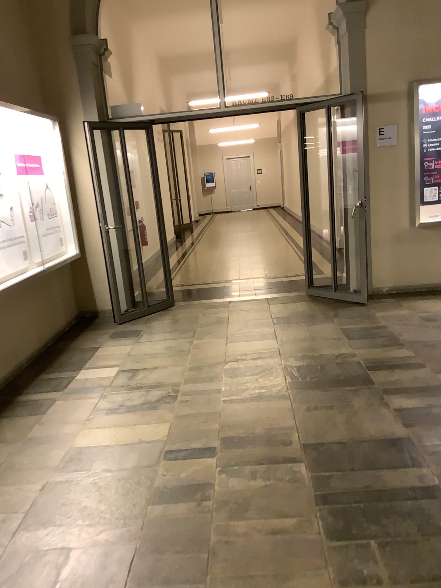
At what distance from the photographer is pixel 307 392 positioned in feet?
10.7

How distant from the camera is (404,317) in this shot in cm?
458

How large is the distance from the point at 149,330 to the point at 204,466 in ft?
8.24

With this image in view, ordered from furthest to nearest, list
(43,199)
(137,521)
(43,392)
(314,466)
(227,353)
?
1. (43,199)
2. (227,353)
3. (43,392)
4. (314,466)
5. (137,521)

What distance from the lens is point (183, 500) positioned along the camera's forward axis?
2.28m

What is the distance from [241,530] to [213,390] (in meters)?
1.43

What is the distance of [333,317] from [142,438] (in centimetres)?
255

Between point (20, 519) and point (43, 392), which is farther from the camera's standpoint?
point (43, 392)

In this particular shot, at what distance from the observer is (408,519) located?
2020 mm

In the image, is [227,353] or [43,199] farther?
[43,199]

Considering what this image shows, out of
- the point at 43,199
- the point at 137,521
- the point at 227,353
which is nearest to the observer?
the point at 137,521

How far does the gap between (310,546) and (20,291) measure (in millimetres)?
3202

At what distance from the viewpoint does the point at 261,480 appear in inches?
93.7

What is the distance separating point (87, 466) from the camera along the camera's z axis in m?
2.65

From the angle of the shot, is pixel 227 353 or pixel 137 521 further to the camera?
pixel 227 353

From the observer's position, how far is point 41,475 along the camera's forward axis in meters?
2.60

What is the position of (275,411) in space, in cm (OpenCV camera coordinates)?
(35, 77, 305)

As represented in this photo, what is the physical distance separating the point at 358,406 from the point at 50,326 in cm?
312

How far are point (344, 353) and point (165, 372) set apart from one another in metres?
1.42

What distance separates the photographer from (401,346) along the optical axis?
3.88 metres

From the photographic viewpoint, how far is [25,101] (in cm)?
466

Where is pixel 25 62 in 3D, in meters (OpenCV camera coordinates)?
(-1.90, -2.21, 4.78)

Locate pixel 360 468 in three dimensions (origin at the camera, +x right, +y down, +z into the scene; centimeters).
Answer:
(69, 88, 239)
